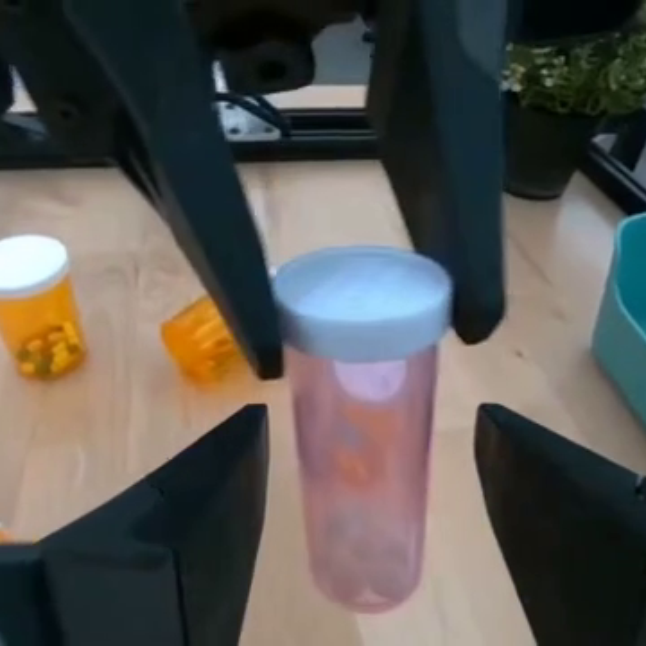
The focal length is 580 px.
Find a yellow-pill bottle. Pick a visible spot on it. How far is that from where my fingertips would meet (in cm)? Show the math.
Where the fingertips would meet: at (370, 425), depth: about 10.9 cm
Yellow-pill bottle: at (18, 270), depth: about 27.7 cm
Forward = object depth - fingertip depth = 27.7 - 10.9 = 16.8 cm
Right of the fingertips: about -15.3 cm
Down from the fingertips: about -4.6 cm
Distance = sqrt(forward^2 + right^2 + down^2) = sqrt(16.8^2 + (-15.3)^2 + (-4.6)^2) = 23.2 cm
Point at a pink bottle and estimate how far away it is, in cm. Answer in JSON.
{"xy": [361, 295], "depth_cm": 8.1}
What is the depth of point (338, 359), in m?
0.078
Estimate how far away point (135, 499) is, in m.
0.067
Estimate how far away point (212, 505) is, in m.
0.069
